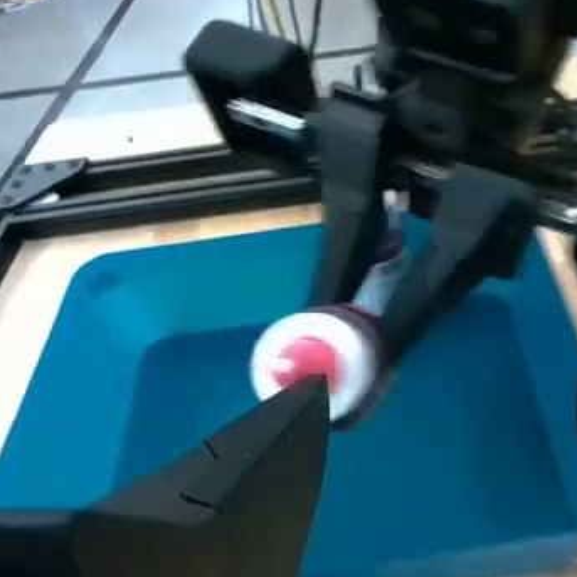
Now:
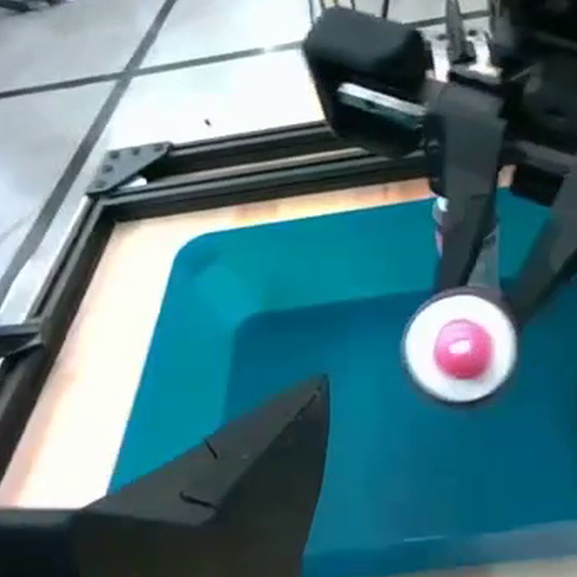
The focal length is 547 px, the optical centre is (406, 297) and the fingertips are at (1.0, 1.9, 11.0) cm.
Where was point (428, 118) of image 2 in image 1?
[304, 133]
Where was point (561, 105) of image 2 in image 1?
[437, 121]
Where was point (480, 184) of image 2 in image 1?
[357, 200]
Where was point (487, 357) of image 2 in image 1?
[336, 374]
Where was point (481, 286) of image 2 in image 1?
[358, 306]
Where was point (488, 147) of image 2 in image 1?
[364, 162]
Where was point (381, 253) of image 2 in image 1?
[295, 275]
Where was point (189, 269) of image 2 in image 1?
[87, 291]
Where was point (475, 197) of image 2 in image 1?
[352, 213]
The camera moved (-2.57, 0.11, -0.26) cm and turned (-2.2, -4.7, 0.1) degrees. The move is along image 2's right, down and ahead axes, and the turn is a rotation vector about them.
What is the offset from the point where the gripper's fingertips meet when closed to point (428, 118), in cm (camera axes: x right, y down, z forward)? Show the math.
In image 1: (304, 133)
Lens distortion: small
Without the rotation = (304, 133) rotated by (2.2, 4.7, -0.1) degrees = (349, 112)
Shift in x = 349 - 428 = -79 px
Pixels from centre = 349 - 406 = -57 px
Depth = (focal length * move right - pixels from centre * move ahead) / shift = (547 * (-2.57) - (-57) * (-0.26)) / (-79) = (-1405.79 - 14.82) / (-79) = -1420.61 / (-79) = 18.0 cm
Right of the camera = (x - centre x) * depth / focal length = (428 - 406) * 18.0 / 547 = 0.7 cm
Down from the camera = (y - centre y) * depth / focal length = (118 - 297) * 18.0 / 547 = -5.9 cm
Offset = (right, down, depth) - fingertips = (0.7, -5.9, 18.0) - (1.0, 1.9, 11.0) = (-0.3, -7.8, 7.0) cm
Between the fingers? no
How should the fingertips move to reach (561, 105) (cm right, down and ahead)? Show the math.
In image 1: (437, 121)
Lens distortion: small
Without the rotation = (437, 121) rotated by (2.2, 4.7, -0.1) degrees = (483, 96)
Shift in x = 483 - 561 = -78 px
Pixels from centre = 483 - 406 = 77 px
Depth = (focal length * move right - pixels from centre * move ahead) / shift = (547 * (-2.57) - 77 * (-0.26)) / (-78) = (-1405.79 - (-20.02)) / (-78) = -1385.77 / (-78) = 17.8 cm
Right of the camera = (x - centre x) * depth / focal length = (561 - 406) * 17.8 / 547 = 5.0 cm
Down from the camera = (y - centre y) * depth / focal length = (105 - 297) * 17.8 / 547 = -6.2 cm
Offset = (right, down, depth) - fingertips = (5.0, -6.2, 17.8) - (1.0, 1.9, 11.0) = (4.0, -8.1, 6.8) cm
Between the fingers? no
